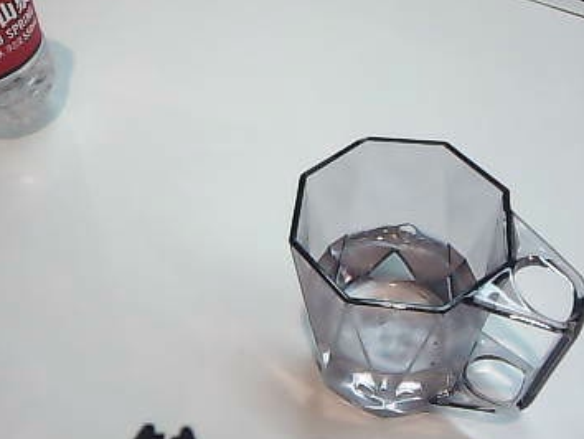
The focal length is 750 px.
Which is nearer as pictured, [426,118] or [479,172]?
[479,172]

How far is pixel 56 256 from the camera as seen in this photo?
393 mm

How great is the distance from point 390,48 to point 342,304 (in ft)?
0.85

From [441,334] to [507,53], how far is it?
0.26 m

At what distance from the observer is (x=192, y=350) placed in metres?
0.36

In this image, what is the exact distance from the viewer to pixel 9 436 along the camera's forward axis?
0.34m

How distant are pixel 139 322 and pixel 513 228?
18.6 centimetres

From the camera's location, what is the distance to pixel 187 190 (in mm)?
417

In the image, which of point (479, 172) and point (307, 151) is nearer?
point (479, 172)

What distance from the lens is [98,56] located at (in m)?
0.49

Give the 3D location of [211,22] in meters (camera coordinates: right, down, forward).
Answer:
(-0.055, -0.136, 0.508)

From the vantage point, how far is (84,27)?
51.2cm

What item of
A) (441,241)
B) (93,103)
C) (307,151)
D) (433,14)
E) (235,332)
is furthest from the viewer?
(433,14)

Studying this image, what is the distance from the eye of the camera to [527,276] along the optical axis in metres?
0.38

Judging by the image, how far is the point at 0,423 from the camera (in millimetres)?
339

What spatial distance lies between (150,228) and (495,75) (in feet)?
0.75

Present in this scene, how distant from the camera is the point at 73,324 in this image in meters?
0.37

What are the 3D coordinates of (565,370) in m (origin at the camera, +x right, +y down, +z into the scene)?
(0.120, 0.066, 0.347)

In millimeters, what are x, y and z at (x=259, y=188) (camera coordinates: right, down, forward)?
(-18, -17, 416)

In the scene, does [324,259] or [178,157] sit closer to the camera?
[324,259]

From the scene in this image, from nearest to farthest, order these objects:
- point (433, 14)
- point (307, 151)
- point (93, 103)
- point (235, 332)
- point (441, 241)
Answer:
point (441, 241), point (235, 332), point (307, 151), point (93, 103), point (433, 14)

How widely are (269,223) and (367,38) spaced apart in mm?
162

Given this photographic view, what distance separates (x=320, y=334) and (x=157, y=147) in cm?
17.5
